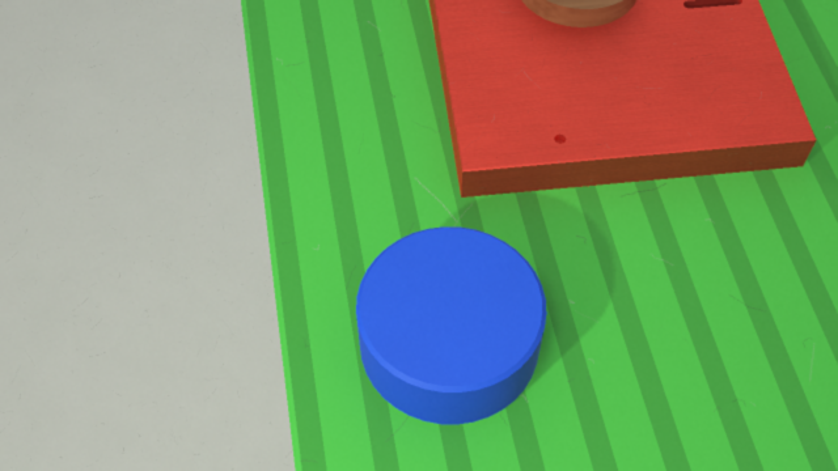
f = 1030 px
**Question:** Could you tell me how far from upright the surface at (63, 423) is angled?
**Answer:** about 90 degrees

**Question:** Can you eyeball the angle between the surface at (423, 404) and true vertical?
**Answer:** about 0 degrees

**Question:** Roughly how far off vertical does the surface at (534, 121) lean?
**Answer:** about 90 degrees

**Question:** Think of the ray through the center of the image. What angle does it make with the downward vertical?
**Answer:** about 33 degrees

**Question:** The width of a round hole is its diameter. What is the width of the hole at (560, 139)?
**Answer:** about 4 mm

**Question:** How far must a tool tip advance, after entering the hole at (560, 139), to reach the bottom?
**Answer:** about 4 mm

